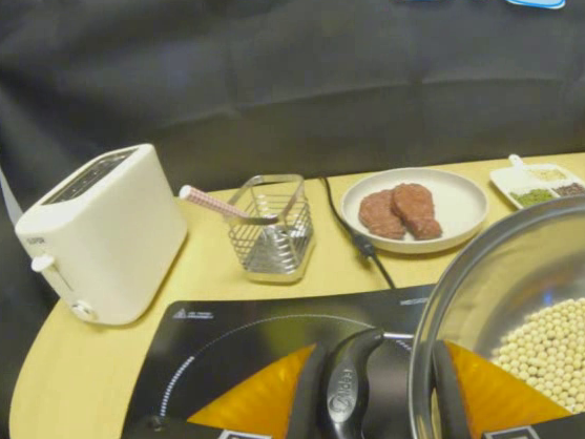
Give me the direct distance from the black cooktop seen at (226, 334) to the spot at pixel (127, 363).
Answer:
17.4 centimeters
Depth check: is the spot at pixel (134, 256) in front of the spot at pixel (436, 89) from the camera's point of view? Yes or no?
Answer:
Yes
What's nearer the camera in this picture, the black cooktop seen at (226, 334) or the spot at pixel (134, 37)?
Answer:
The black cooktop seen at (226, 334)
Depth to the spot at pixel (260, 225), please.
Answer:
36.5 centimeters
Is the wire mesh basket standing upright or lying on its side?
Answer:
It is standing upright.
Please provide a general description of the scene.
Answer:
A light wooden table in front of a dark cloth backdrop holds various kitchen items, including an appliance with slots on top, a metal mesh container, and a plate with two brown pieces resembling meat. A dark cooking surface lies in the foreground, with a gripper holding the black handle of a transparent lid or vessel, and many small pale round pieces are visible at the right. A small divided dish with differently coloured contents sits near the right edge.
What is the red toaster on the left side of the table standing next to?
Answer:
The toaster is white, beside a wire basket.
